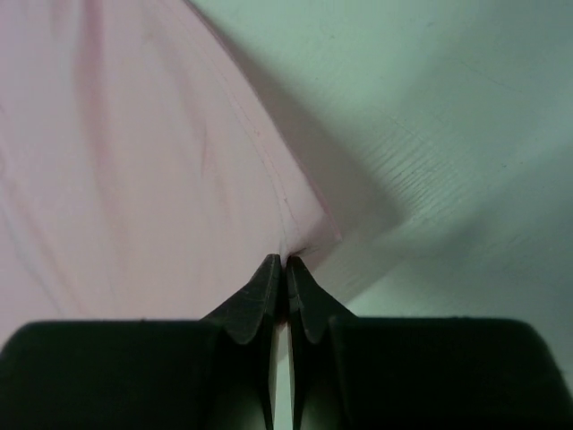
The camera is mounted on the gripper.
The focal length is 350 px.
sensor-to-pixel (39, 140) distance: 34 cm
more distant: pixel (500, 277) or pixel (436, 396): pixel (500, 277)
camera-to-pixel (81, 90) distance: 30 cm
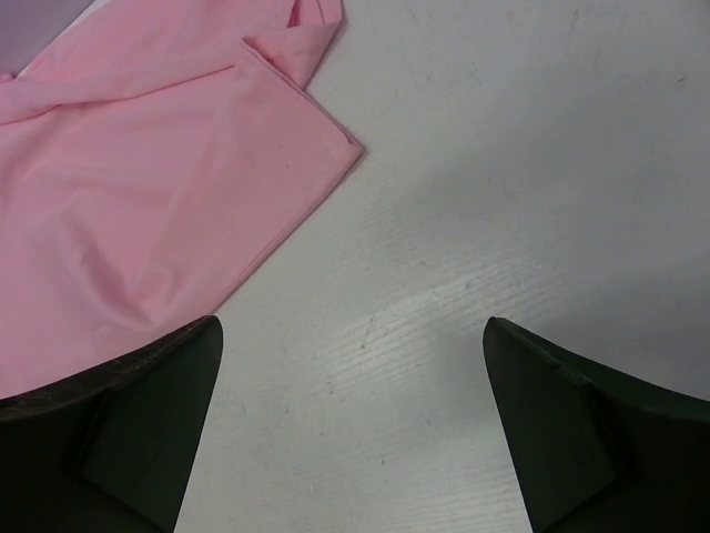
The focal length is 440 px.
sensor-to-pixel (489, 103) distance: 25 cm
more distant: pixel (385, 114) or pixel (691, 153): pixel (385, 114)
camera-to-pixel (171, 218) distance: 35 cm
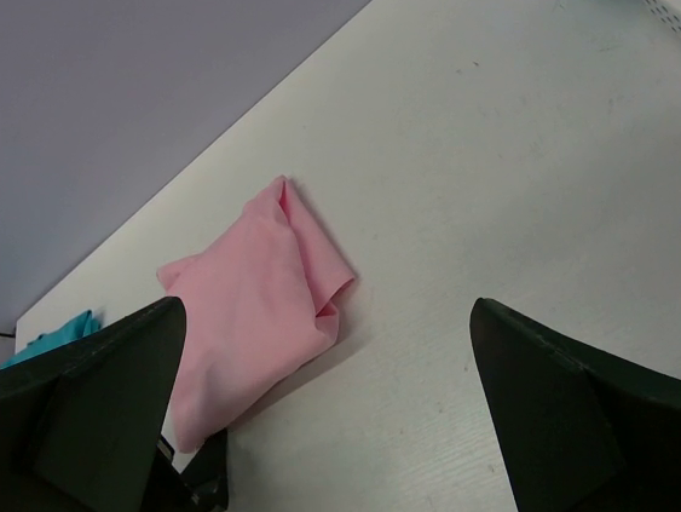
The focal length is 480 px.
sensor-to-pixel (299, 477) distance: 41 cm
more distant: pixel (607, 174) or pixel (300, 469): pixel (300, 469)
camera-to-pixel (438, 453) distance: 35 cm
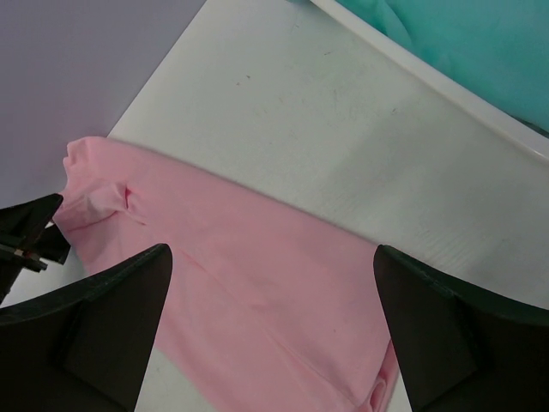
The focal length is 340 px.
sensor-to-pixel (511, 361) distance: 6 cm
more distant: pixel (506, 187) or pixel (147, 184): pixel (147, 184)
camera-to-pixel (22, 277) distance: 66 cm
